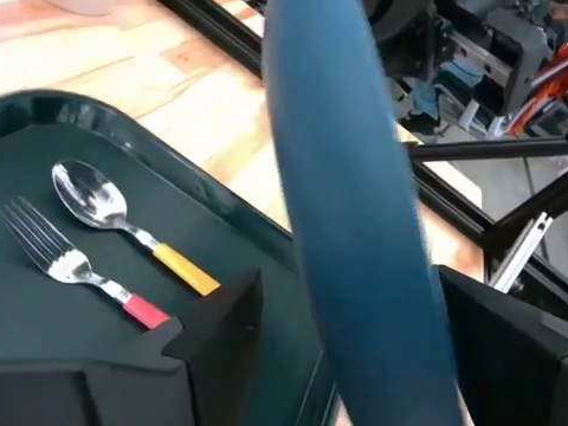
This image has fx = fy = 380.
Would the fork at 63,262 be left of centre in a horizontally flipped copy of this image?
No.
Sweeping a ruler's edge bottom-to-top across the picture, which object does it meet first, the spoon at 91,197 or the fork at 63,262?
The fork.
